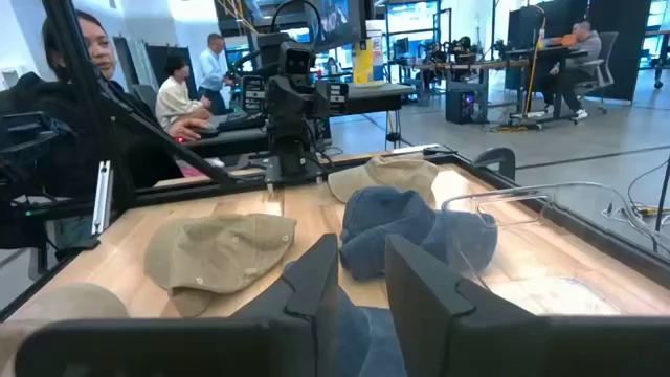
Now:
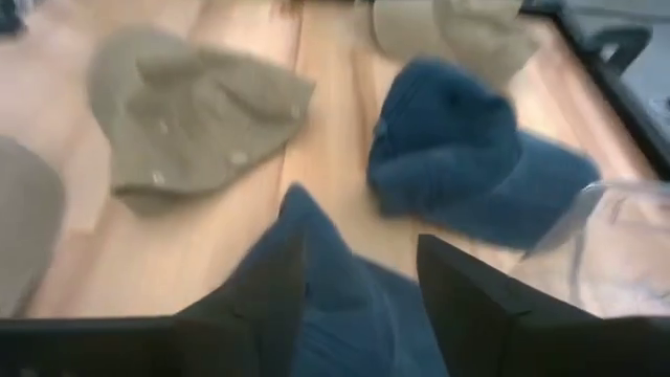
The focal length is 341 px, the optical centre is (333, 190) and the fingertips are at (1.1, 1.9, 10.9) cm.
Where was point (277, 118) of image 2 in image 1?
[274, 247]
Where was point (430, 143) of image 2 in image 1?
[376, 227]
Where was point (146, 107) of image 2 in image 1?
[189, 247]
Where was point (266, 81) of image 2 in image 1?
[263, 223]
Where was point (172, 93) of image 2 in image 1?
[203, 242]
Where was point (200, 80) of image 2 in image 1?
[220, 233]
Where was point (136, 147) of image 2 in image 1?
[185, 265]
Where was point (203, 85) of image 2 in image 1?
[223, 235]
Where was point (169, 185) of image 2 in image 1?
[207, 286]
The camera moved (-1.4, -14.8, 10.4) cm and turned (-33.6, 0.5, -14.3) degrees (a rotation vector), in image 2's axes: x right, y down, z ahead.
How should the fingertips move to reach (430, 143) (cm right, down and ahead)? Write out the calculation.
Match in image 1: (376, 227)
Lens distortion: small
With the camera's turn undone = (376, 227) rotated by (33.6, -0.5, 14.3) degrees = (393, 27)
Disparity in y = 27 − 143 = -116 px
Pixels from centre = 27 − 190 = -163 px
Depth = (focal length × move down − pixels from centre × move ahead) / disparity = (341 × (-14.8) − (-163) × 10.4) / (-116) = (-5046.8 − (-1695.2)) / (-116) = -3351.6 / (-116) = 28.9 cm
Right of the camera = (x − centre x) × depth / focal length = (430 − 333) × 28.9 / 341 = 8.2 cm
Down from the camera = (y − centre y) × depth / focal length = (143 − 190) × 28.9 / 341 = -4.0 cm
From the fingertips = (right, down, depth) − fingertips = (8.2, -4.0, 28.9) − (1.1, 1.9, 10.9) = (7.1, -5.9, 18.0) cm
Between the fingers? no
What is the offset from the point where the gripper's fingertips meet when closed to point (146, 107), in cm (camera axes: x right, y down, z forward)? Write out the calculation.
Match in image 1: (189, 247)
Lens distortion: small
With the camera's turn undone = (189, 247) rotated by (33.6, -0.5, 14.3) degrees = (185, -6)
Disparity in y = -6 − 107 = -113 px
Pixels from centre = -6 − 190 = -196 px
Depth = (focal length × move down − pixels from centre × move ahead) / disparity = (341 × (-14.8) − (-196) × 10.4) / (-113) = (-5046.8 − (-2038.4)) / (-113) = -3008.4 / (-113) = 26.6 cm
Right of the camera ≈ -14.8 cm
Down from the camera ≈ -6.5 cm
From the fingertips = (right, down, depth) − fingertips = (-14.8, -6.5, 26.6) − (1.1, 1.9, 10.9) = (-15.9, -8.4, 15.7) cm
Between the fingers? no
